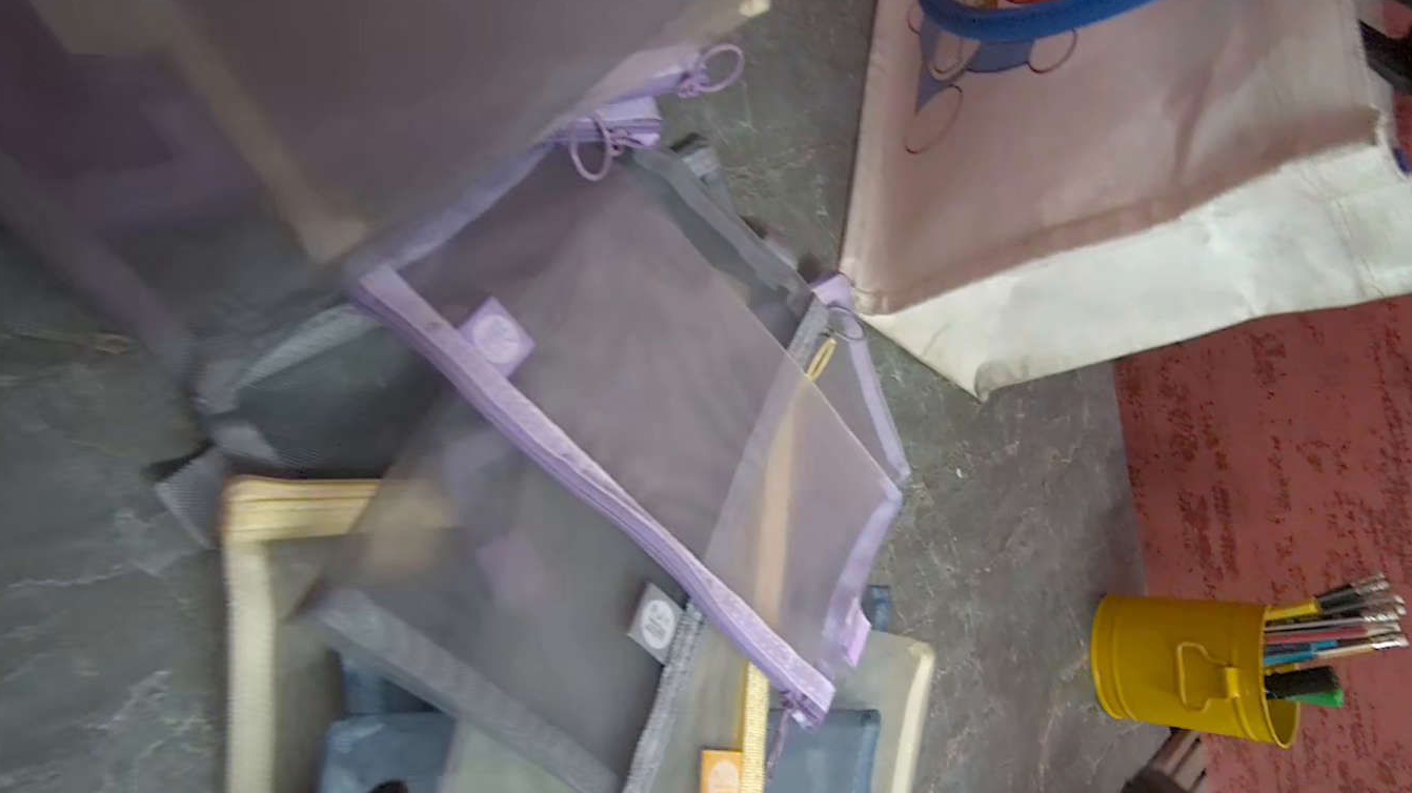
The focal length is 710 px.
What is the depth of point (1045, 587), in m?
0.521
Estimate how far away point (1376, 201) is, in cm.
28.7
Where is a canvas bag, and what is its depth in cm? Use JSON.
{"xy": [1140, 180], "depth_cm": 29.6}
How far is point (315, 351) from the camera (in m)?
0.222
